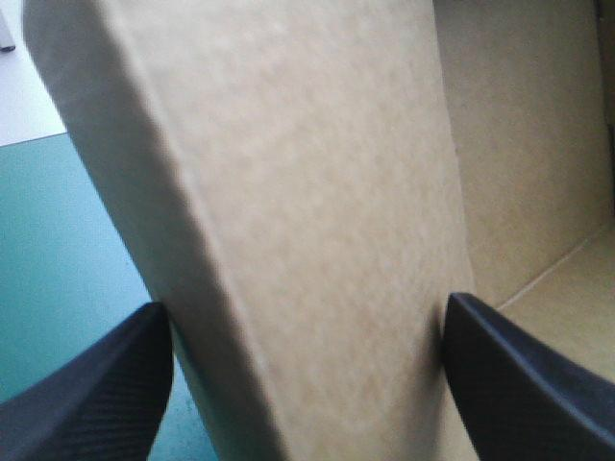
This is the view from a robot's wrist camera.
**Question:** What distance is point column 557, row 370 from the camera at?
**Answer:** 8.2 cm

**Question:** Say whether point column 223, row 52 sits closer to the lens than point column 411, row 318 does.
**Answer:** yes

**Question:** Point column 205, row 288: more than 10 cm from the lens or not?
**Answer:** no

